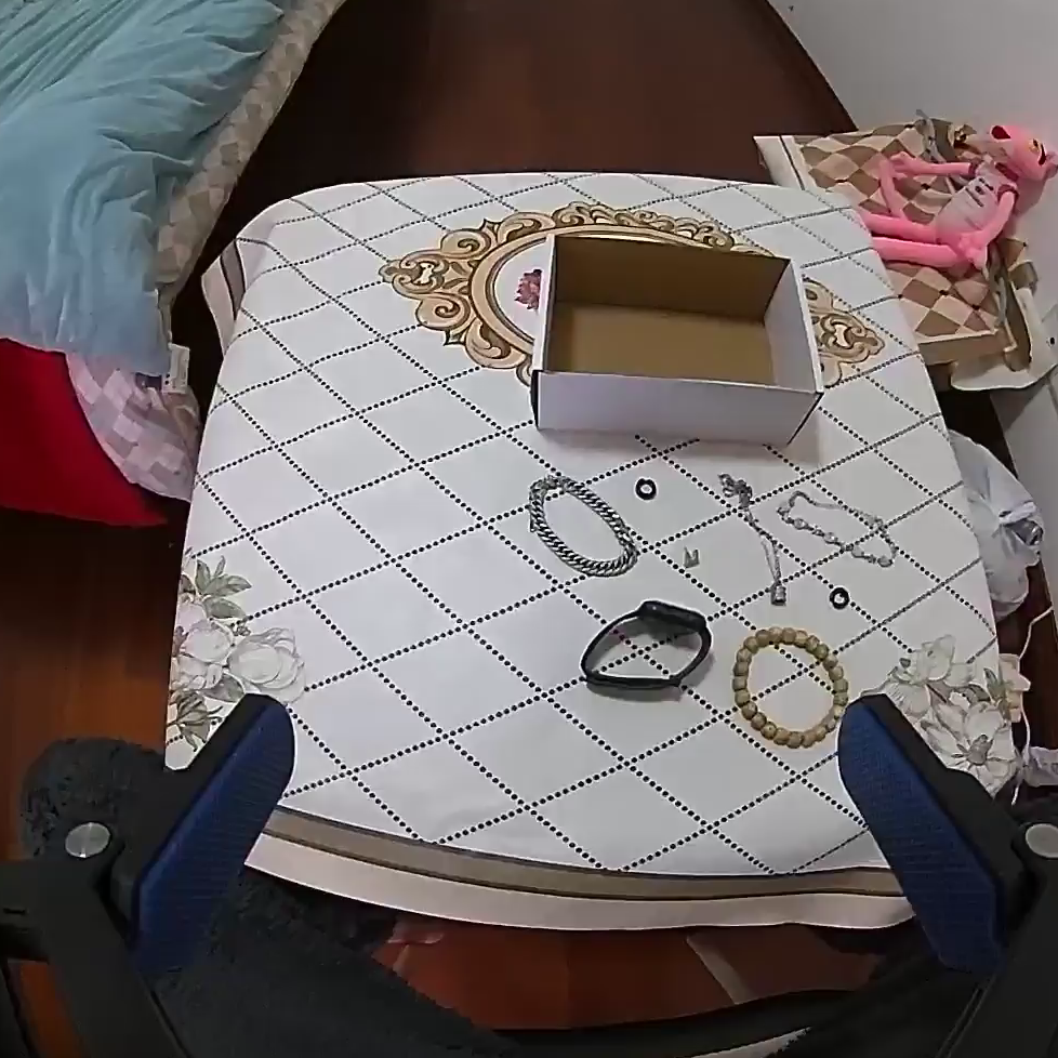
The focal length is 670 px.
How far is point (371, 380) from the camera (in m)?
0.47
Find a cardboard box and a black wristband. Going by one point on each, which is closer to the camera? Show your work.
Cardboard box: pixel (656, 339), depth: about 49.0 cm
Black wristband: pixel (656, 612), depth: about 37.8 cm
Compare the depths: 37.8 < 49.0
Closer to the camera: black wristband
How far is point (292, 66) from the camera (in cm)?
73.8
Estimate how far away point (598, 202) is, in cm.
55.5
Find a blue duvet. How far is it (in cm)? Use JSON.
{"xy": [103, 31], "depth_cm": 53.9}
